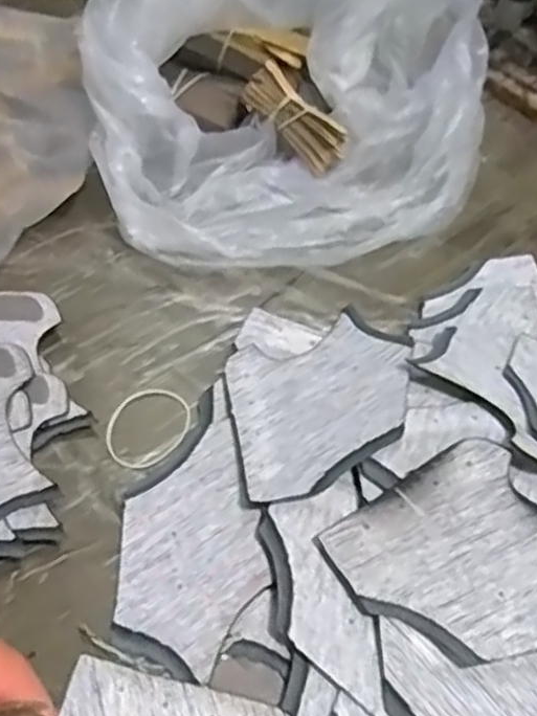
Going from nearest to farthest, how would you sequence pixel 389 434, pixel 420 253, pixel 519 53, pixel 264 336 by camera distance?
1. pixel 389 434
2. pixel 264 336
3. pixel 420 253
4. pixel 519 53

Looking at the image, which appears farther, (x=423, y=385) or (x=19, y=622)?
(x=423, y=385)

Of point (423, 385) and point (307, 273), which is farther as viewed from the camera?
point (307, 273)

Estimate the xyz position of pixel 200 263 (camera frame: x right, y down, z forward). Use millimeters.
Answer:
(-45, -62, 484)

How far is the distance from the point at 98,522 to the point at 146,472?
36 millimetres

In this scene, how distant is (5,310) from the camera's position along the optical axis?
0.45m

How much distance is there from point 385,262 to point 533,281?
9.6cm

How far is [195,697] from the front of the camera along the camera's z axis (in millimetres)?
330

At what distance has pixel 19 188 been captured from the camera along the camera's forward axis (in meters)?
0.47

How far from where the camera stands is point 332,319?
0.47 metres

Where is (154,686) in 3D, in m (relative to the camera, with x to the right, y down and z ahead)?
(-0.051, 0.147, 0.331)

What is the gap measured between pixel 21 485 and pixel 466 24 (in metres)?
0.45

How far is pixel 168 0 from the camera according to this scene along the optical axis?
48.2cm

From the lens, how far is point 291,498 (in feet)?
1.24

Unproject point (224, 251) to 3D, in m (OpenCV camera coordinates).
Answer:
(-0.029, -0.070, 0.486)

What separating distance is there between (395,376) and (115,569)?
0.612 ft

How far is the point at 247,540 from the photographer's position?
377mm

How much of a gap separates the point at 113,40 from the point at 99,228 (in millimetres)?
125

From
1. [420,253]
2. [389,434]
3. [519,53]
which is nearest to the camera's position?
[389,434]

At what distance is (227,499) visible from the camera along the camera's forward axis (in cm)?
38.9

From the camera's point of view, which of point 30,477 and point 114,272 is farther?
point 114,272

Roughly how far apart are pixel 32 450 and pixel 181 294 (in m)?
0.14

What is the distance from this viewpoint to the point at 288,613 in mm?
350
